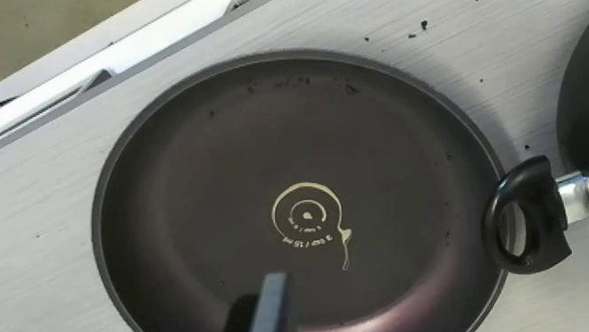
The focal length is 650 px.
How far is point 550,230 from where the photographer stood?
0.409m

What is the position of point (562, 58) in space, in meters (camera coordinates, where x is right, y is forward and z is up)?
(0.193, 0.465, 0.077)

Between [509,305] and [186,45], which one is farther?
[509,305]

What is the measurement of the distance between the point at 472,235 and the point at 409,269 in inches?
2.66

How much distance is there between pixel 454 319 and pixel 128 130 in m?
0.294

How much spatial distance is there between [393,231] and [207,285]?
0.548 feet

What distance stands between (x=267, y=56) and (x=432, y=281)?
247mm

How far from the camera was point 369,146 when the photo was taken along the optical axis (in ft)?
1.647

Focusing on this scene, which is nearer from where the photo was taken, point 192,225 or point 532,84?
point 532,84

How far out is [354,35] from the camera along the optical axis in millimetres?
467

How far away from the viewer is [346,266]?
0.552 meters

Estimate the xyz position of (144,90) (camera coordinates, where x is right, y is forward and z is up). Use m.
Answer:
(-0.107, 0.491, 0.053)

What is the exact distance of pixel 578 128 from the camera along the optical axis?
1.364 ft

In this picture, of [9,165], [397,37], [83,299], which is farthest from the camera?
[83,299]

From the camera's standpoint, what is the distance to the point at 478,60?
470 mm

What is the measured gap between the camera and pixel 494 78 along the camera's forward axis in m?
0.475

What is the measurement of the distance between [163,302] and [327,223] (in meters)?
0.153

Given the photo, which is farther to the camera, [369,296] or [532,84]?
[369,296]

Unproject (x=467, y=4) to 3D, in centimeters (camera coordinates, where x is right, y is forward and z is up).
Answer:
(11.9, 45.3, 11.0)

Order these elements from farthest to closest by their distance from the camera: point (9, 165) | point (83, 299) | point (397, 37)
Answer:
point (83, 299), point (9, 165), point (397, 37)

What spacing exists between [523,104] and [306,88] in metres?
0.162

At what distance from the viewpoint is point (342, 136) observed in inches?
19.62

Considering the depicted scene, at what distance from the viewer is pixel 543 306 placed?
565mm
